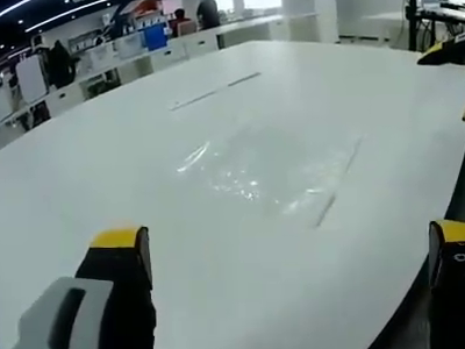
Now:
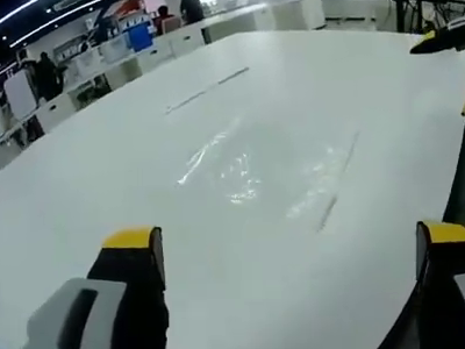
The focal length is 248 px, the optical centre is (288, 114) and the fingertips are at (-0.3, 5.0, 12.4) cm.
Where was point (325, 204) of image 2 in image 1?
[323, 202]
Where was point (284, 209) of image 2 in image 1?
[282, 206]
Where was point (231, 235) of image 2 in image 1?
[226, 229]
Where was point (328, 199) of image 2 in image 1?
[326, 198]
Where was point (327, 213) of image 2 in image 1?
[325, 211]
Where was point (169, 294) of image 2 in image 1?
[155, 293]
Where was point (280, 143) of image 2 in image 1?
[284, 144]
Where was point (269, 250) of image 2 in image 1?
[263, 245]
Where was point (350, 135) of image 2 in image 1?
[353, 141]
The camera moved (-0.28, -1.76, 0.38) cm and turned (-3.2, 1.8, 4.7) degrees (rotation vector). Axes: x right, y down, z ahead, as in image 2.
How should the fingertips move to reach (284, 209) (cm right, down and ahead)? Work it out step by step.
In image 1: (282, 206)
Lens distortion: small
With the camera's turn undone = (282, 206) rotated by (3.2, -1.8, -4.7) degrees = (281, 191)
Parallax in y = 191 − 209 = -18 px
Pixels from centre = 191 − 114 = 77 px
Depth = (focal length × move down − pixels from centre × move ahead) ÷ parallax = (248 × (-1.76) − 77 × 0.38) ÷ (-18) = (-436.48 − 29.26) ÷ (-18) = -465.74 ÷ (-18) = 25.9 cm
Right of the camera ≈ -0.5 cm
Down from the camera ≈ 10.5 cm
From the fingertips = (right, down, depth) − fingertips = (-0.5, 10.5, 25.9) − (-0.3, 5.0, 12.4) = (-0.2, 5.5, 13.5) cm
Would closing now pinch that exact spot? no
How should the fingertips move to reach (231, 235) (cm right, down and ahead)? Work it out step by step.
In image 1: (226, 229)
Lens distortion: too large to triangulate
Depth ≈ 23.8 cm
Right of the camera ≈ -6.1 cm
Down from the camera ≈ 13.0 cm
From the fingertips = (right, down, depth) − fingertips = (-6.1, 13.0, 23.8) − (-0.3, 5.0, 12.4) = (-5.8, 8.0, 11.4) cm
Would closing now pinch that exact spot? no
